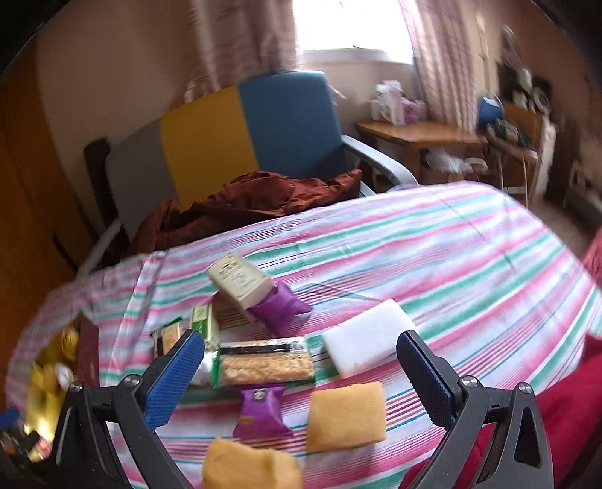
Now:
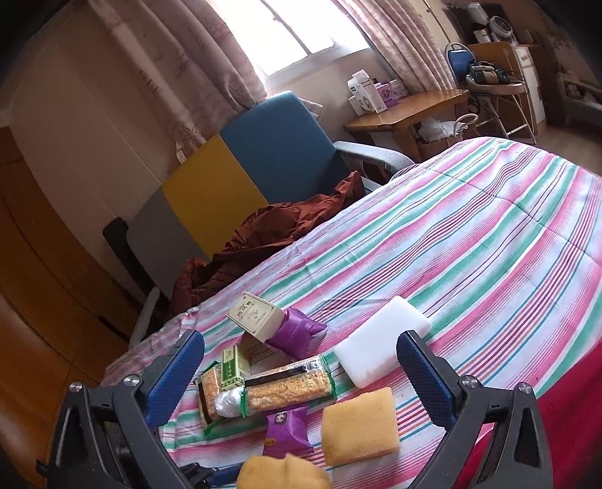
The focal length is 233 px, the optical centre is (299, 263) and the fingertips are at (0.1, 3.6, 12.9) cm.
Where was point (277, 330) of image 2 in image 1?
[262, 301]
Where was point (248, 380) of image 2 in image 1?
[225, 348]
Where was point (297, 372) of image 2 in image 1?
[280, 349]
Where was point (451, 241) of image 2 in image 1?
[443, 266]
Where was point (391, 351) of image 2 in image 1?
[382, 347]
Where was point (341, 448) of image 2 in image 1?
[330, 435]
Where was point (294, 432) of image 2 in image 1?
[274, 412]
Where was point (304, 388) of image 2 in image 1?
[286, 368]
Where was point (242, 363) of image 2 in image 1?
[214, 326]
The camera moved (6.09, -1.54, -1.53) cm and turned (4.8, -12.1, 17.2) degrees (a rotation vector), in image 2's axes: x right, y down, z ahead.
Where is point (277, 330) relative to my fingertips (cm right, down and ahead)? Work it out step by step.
Same point in image 1: (262, 301)
Lens distortion: small
Corrected for the turn = (262, 301) rotated by (-4.8, 12.1, -17.2) degrees = (327, 323)
Parallax in x = 327 - 277 = 50 px
Pixels from centre = 327 - 299 = 28 px
Depth = (focal length × move right - pixels from centre × move ahead) / parallax = (233 × 6.09 - 28 × (-1.53)) / 50 = (1418.97 - (-42.84)) / 50 = 1461.81 / 50 = 29.2 cm
Right of the camera ≈ -2.9 cm
Down from the camera ≈ 8.7 cm
Offset = (right, down, depth) - fingertips = (-2.9, 8.7, 29.2) - (0.1, 3.6, 12.9) = (-3.0, 5.1, 16.3) cm
Between the fingers? no
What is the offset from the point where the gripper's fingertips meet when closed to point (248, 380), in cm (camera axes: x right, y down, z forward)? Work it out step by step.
Same point in image 1: (225, 348)
Lens distortion: large, but it has little effect on this depth
Corrected for the turn = (225, 348) rotated by (-4.8, 12.1, -17.2) degrees = (305, 379)
Parallax in x = 305 - 248 = 57 px
Pixels from centre = 305 - 299 = 6 px
Depth = (focal length × move right - pixels from centre × move ahead) / parallax = (233 × 6.09 - 6 × (-1.53)) / 57 = (1418.97 - (-9.18)) / 57 = 1428.15 / 57 = 25.1 cm
Right of the camera ≈ -6.2 cm
Down from the camera ≈ 14.1 cm
Offset = (right, down, depth) - fingertips = (-6.2, 14.1, 25.1) - (0.1, 3.6, 12.9) = (-6.3, 10.5, 12.2) cm
Between the fingers? no
